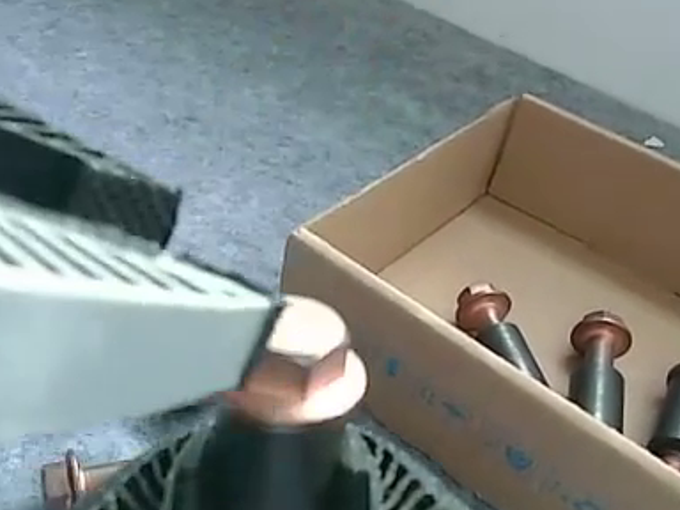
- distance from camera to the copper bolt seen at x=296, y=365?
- Around 9.6cm
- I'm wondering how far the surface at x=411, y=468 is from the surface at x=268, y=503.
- Around 2.0cm
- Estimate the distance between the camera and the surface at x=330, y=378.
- Around 10.2cm
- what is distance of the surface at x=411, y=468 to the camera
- Around 11.0cm
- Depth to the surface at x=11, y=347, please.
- Around 6.5cm
